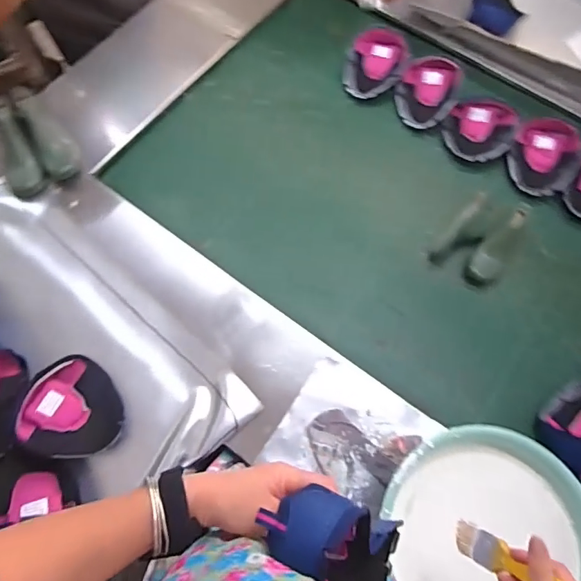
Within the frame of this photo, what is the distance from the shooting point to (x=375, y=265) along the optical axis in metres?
0.899

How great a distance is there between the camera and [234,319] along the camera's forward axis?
2.771 feet

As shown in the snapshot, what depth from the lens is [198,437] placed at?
74.6 centimetres

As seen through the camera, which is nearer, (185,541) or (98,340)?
(185,541)

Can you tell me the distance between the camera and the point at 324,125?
1.006m

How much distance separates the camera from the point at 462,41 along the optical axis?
1.041 meters

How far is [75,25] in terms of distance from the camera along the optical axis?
1.285 m

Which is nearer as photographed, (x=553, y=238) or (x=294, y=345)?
(x=294, y=345)

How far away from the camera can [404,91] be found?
1012 millimetres

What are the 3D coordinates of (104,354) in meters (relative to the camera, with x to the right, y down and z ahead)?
(-0.324, 0.110, 0.798)

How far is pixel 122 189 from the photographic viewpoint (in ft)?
3.106

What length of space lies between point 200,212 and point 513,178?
0.680 metres

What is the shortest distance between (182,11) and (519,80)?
84.2 cm

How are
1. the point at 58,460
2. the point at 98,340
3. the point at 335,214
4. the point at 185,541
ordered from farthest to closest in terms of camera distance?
the point at 335,214 → the point at 98,340 → the point at 58,460 → the point at 185,541

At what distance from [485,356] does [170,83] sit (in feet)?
3.104

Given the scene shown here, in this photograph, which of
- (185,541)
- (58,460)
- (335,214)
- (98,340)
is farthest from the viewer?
(335,214)

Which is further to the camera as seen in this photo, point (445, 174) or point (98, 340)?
point (445, 174)

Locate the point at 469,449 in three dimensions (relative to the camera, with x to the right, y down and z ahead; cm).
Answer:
(26.6, 23.3, 66.3)

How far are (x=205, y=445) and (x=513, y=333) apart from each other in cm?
60.4

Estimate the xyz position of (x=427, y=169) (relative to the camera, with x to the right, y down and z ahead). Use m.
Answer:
(0.303, -0.266, 0.969)

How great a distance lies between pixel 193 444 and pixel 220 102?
734mm

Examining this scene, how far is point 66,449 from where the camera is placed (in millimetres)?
713

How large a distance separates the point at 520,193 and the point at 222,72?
0.728 m
